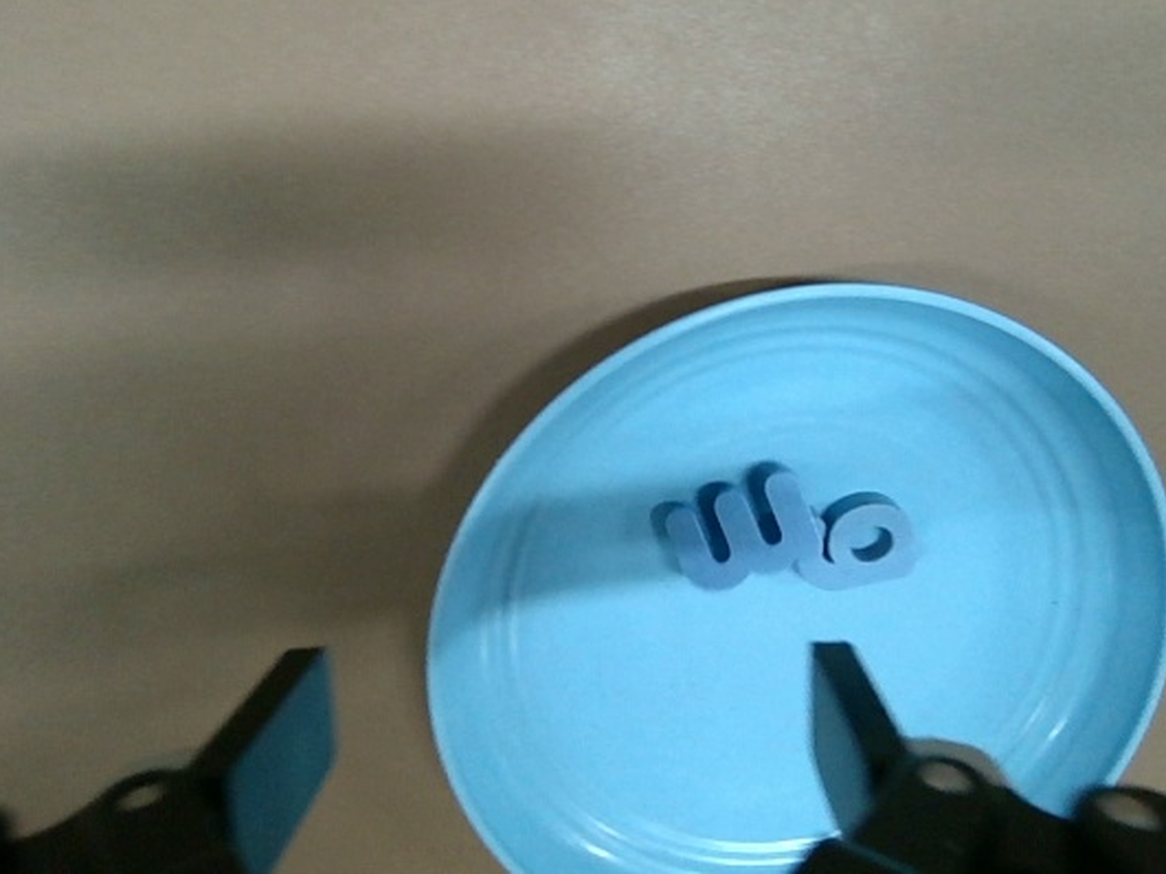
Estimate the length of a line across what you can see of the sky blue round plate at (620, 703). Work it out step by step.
Real size ≈ 18.9 cm
Edges: (429, 655), (1164, 498)
Size in the image = √((1164 - 429)² + (655 - 498)²) = 752 px
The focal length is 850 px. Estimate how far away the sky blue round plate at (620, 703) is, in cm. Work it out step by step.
Distance = focal length · real size / size in the image = 850 · 18.9 / 752 = 21.4 cm
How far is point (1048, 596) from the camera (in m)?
0.239
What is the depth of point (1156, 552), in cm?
22.1
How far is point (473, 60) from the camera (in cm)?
19.9
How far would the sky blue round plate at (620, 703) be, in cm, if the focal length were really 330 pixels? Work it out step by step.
Distance = focal length · real size / size in the image = 330 · 18.9 / 752 = 8.3 cm
